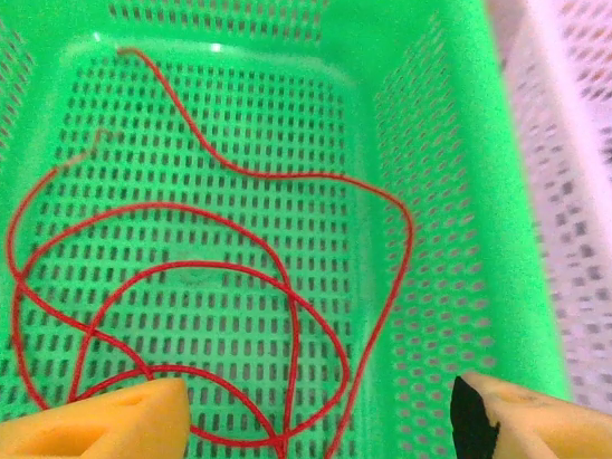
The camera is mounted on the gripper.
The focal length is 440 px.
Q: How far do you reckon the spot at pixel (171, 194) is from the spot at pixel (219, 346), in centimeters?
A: 9.0 cm
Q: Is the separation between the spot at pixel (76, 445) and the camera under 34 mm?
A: No
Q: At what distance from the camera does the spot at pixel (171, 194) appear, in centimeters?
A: 24.9 cm
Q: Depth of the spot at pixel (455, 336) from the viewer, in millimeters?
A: 178 mm
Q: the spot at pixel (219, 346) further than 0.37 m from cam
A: No
